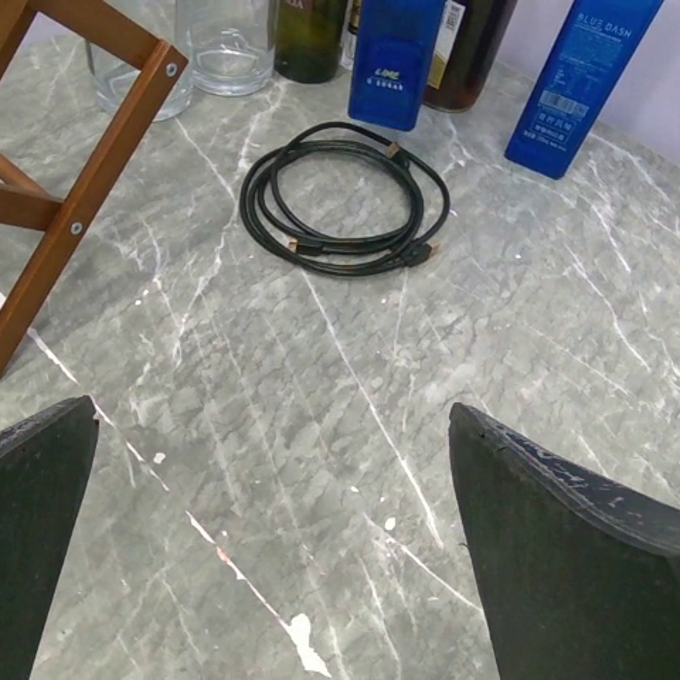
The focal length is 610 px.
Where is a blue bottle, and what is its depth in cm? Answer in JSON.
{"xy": [604, 29], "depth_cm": 47.4}
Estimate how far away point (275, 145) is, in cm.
55.9
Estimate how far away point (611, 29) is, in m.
0.472
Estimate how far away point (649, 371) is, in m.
0.453
